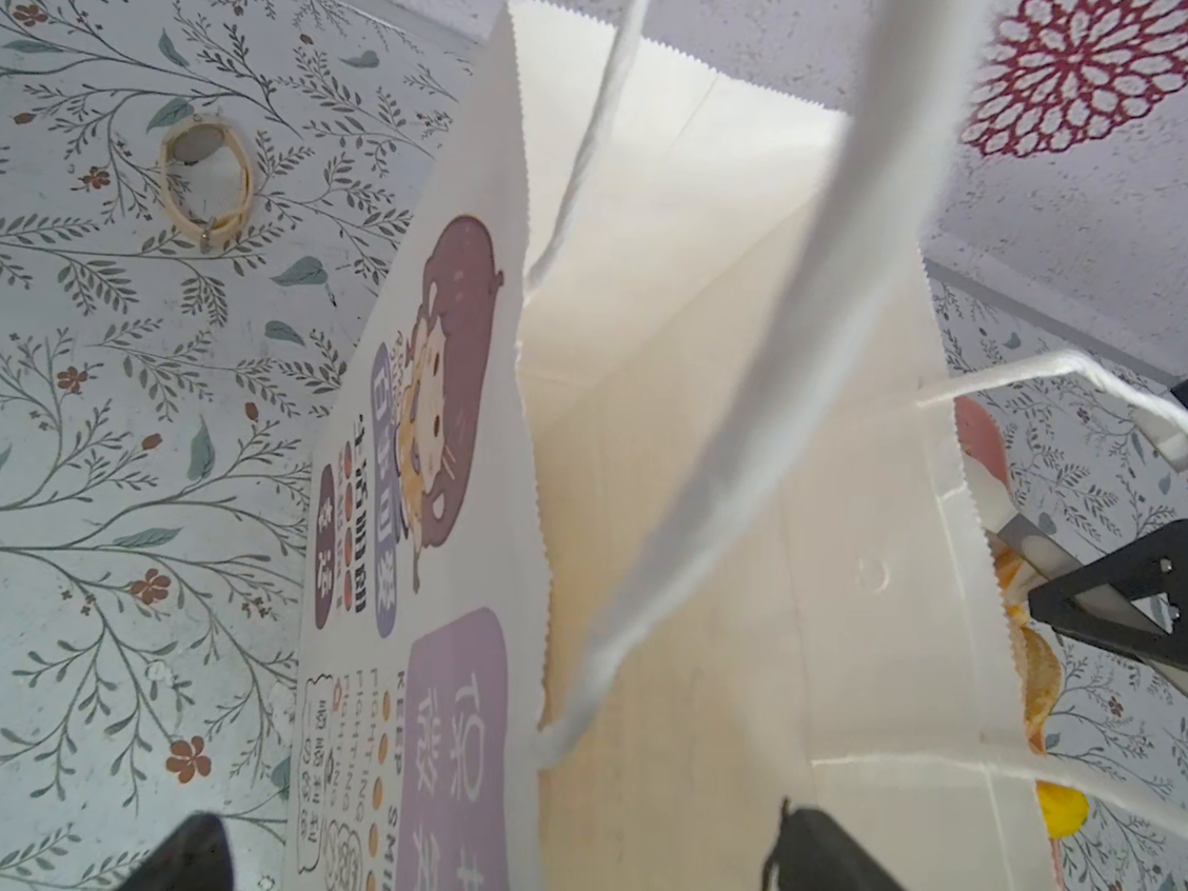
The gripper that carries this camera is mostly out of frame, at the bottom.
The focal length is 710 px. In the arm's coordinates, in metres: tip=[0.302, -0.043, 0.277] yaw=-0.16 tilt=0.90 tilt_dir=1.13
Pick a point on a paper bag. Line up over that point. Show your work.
Paper bag: pixel (430, 878)
Spot straight below the gripper: (425, 827)
Error right in the image ≈ 0.003 m
Error up in the image ≈ -0.009 m
Image right, in the arm's axes = (cos(yaw), sin(yaw)) = (cos(-0.16), sin(-0.16)) = (0.987, -0.159)
Image up, in the arm's axes = (-sin(yaw), cos(yaw)) = (0.159, 0.987)
Move = error right × image right + error up × image up = 0.003 × (0.987, -0.159) + (-0.009) × (0.159, 0.987) = (0.002, -0.009) m
New position = tip + move = (0.302, -0.043) + (0.002, -0.009) = (0.304, -0.052) m
Distance to move = √(0.002² + (-0.009)²) = 0.009 m
Lined up before the move (within 0.02 m)? 0.009 < 0.02, so yes
